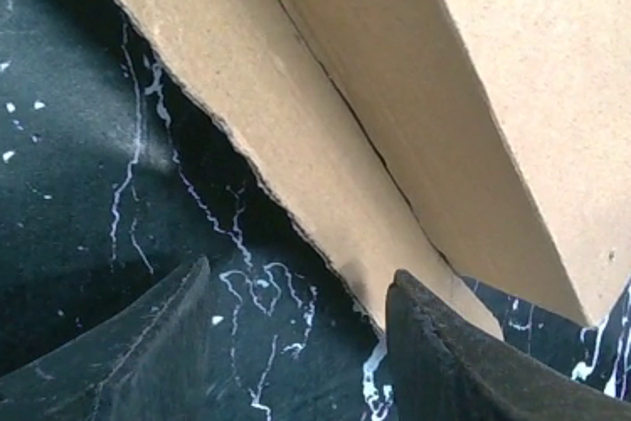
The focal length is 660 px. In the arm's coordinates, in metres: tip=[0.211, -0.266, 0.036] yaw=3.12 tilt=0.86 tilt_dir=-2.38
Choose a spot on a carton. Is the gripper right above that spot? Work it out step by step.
Carton: pixel (443, 4)
Where the gripper would land: (240, 253)
Gap right in the picture ≈ 0.009 m
Gap up in the picture ≈ 0.061 m
Picture right, in the arm's axes = (cos(yaw), sin(yaw)) = (cos(3.12), sin(3.12)) = (-1.000, 0.022)
Picture up, in the arm's axes = (-sin(yaw), cos(yaw)) = (-0.022, -1.000)
Move = gap right × picture right + gap up × picture up = 0.009 × (-1.000, 0.022) + 0.061 × (-0.022, -1.000) = (-0.010, -0.061) m
Target = tip + move = (0.211, -0.266) + (-0.010, -0.061) = (0.201, -0.327) m
Distance to move = √((-0.010)² + (-0.061)²) = 0.062 m
Lined up (within 0.02 m)? 0.062 ≥ 0.02, so no
